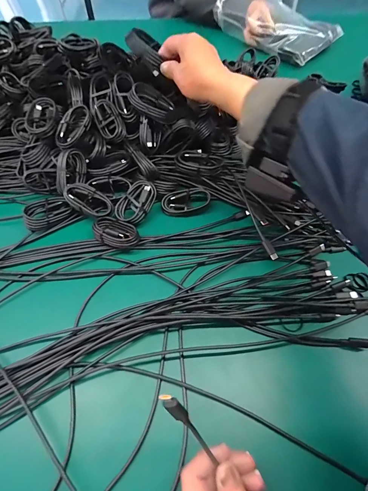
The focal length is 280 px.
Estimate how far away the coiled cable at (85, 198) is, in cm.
41.7
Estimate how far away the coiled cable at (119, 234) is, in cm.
38.9
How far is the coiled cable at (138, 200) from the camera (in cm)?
41.1
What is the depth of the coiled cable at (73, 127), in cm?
43.9
